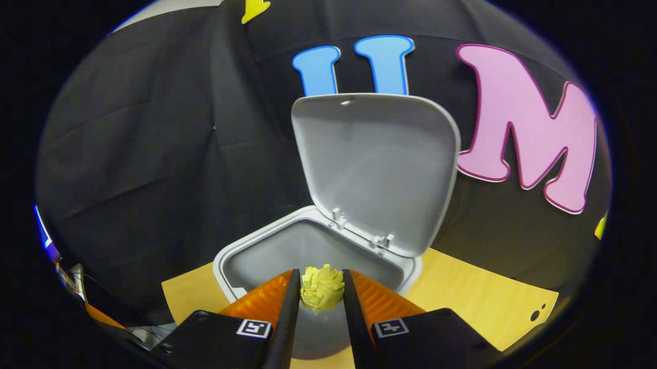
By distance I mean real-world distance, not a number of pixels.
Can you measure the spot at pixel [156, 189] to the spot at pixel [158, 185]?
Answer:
Straight line: 45 millimetres.
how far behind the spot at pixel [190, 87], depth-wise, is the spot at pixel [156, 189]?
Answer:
That's about 215 millimetres.
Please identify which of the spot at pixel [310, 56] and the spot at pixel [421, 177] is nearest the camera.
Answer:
Going with the spot at pixel [421, 177].
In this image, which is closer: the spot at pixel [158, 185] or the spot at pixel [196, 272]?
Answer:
Looks like the spot at pixel [196, 272].
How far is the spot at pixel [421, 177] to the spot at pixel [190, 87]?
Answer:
About 675 millimetres, straight-line.
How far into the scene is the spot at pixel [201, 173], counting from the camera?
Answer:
Its depth is about 628 millimetres.
